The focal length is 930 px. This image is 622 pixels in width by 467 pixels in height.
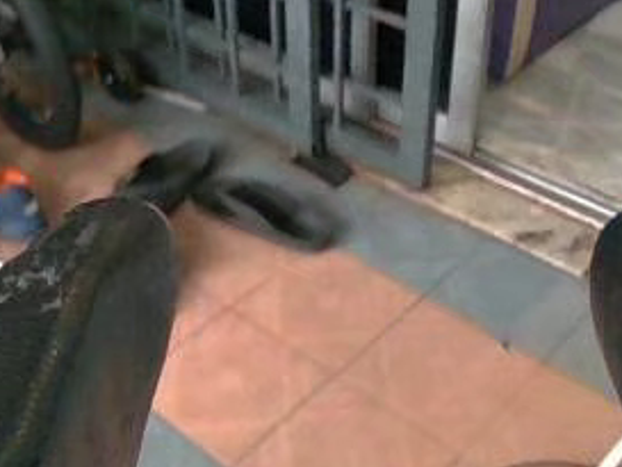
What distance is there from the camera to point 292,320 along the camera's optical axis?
118.7cm

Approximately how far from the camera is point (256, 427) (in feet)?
3.507

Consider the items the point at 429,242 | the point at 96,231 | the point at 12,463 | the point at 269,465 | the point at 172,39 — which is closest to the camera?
the point at 12,463

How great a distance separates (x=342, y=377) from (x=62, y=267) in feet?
3.462

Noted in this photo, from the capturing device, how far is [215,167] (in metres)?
1.420

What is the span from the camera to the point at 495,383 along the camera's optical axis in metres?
1.096

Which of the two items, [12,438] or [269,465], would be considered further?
[269,465]

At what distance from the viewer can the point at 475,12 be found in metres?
1.297

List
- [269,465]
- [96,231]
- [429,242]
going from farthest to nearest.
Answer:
1. [429,242]
2. [269,465]
3. [96,231]

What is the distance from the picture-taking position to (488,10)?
1.295 metres

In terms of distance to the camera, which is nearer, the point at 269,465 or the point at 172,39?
the point at 269,465

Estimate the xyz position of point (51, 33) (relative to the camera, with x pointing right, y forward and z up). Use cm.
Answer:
(-35.9, 127.3, 27.7)

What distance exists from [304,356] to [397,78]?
17.41 inches

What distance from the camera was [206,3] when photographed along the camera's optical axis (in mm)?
1450

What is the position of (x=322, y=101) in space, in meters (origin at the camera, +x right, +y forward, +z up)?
(0.018, 1.413, 0.202)

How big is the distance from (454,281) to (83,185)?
576 mm

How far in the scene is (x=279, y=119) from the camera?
1.435 m

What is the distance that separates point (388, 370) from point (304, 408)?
113 mm

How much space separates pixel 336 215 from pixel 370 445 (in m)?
0.395

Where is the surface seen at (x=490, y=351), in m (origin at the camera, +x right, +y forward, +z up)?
(0.219, 1.131, -0.143)

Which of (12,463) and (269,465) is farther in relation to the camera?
(269,465)

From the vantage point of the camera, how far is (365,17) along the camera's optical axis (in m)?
1.286

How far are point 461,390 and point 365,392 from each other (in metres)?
0.112
